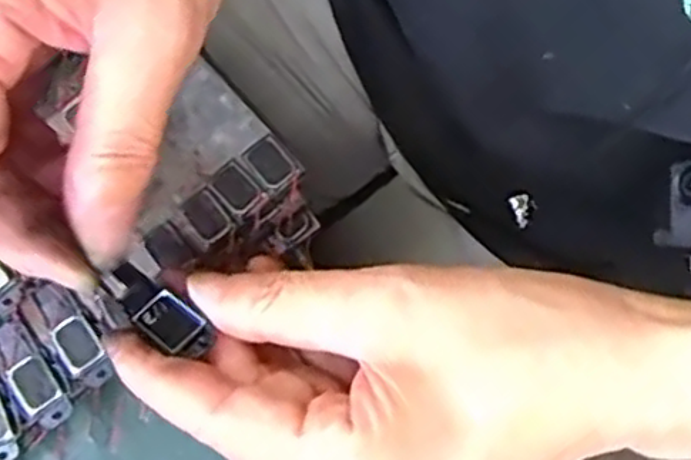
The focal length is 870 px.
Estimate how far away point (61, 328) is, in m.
0.271
